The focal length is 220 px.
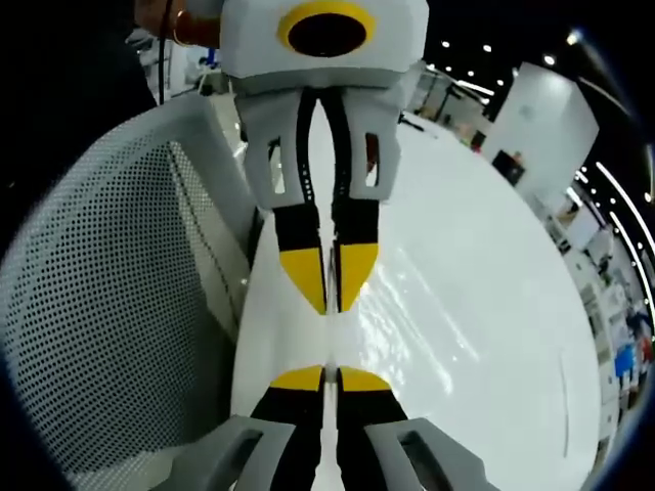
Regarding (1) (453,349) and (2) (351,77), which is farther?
(1) (453,349)

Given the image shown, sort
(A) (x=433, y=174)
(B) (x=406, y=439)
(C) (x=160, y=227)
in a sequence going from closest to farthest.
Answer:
(B) (x=406, y=439), (C) (x=160, y=227), (A) (x=433, y=174)

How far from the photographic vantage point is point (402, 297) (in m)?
0.224

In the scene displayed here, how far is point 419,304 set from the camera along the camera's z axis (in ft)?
0.730

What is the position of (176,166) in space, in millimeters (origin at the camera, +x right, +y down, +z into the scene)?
(-125, -79, 134)

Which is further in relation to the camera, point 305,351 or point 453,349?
point 453,349

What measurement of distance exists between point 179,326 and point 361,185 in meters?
0.161

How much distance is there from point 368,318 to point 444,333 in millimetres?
93

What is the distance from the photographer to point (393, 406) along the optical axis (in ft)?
0.215

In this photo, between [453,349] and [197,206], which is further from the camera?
[453,349]

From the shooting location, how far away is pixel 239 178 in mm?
215

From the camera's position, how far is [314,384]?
83mm

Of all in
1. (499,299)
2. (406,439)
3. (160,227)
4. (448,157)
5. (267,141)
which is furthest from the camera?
(448,157)

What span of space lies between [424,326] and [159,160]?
0.290 meters

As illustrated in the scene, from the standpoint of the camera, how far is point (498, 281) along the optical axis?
28.6cm

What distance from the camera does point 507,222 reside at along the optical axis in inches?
18.28

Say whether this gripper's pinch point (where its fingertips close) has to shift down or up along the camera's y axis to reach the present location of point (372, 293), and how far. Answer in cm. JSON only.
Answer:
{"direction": "up", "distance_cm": 2.3}

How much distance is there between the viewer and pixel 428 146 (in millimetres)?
665

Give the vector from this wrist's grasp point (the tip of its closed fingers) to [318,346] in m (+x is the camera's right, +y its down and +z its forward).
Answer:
(-0.019, 0.017, 0.046)

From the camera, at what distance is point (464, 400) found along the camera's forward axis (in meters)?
0.159

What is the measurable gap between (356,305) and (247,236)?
0.462 ft

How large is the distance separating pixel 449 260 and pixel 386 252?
109 mm

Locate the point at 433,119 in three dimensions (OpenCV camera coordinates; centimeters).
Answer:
(249.2, -337.8, 388.1)

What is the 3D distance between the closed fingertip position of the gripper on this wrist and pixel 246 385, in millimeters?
86

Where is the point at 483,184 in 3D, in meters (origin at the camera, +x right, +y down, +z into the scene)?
(0.565, -0.280, 0.605)

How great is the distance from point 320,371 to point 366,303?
4.71 inches

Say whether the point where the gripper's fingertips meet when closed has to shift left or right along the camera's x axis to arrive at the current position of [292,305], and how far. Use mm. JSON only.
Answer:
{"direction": "left", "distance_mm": 44}
